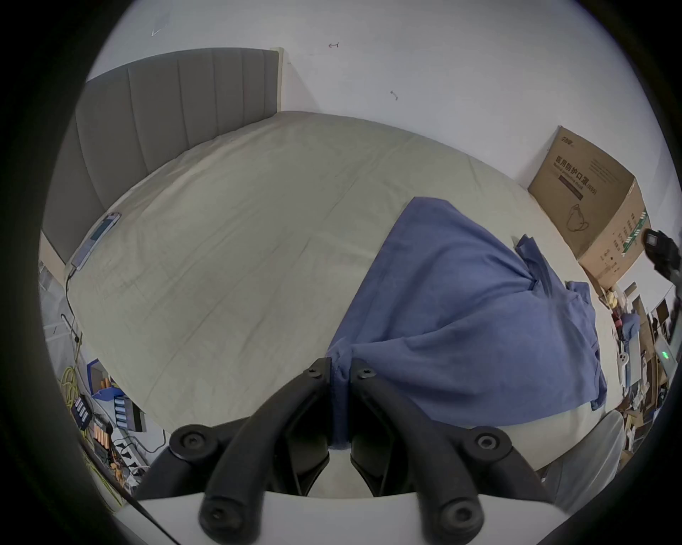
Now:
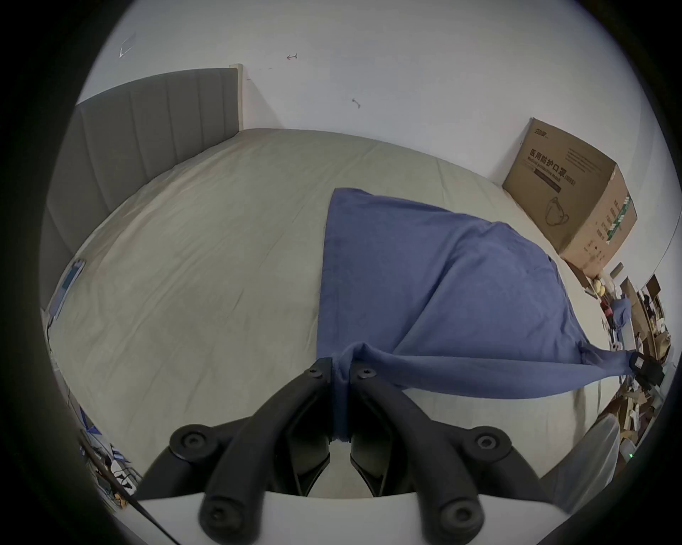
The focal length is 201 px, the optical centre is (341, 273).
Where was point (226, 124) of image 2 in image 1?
[266, 103]
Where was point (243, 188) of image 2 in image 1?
[295, 158]
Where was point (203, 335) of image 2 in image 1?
[267, 276]
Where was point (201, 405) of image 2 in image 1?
[261, 344]
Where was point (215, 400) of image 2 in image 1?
[277, 338]
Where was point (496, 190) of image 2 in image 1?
[522, 192]
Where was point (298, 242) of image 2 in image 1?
[356, 207]
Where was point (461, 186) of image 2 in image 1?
[491, 183]
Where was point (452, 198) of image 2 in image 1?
[483, 192]
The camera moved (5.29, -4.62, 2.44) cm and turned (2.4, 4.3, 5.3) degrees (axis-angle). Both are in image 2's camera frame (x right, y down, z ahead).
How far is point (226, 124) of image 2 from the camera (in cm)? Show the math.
Same point in image 1: (266, 103)
Lens distortion: too large to triangulate
Depth by eye ≈ 65.2 cm
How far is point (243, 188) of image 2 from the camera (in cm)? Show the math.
Same point in image 1: (295, 158)
Lens distortion: too large to triangulate
Depth by eye ≈ 36.6 cm
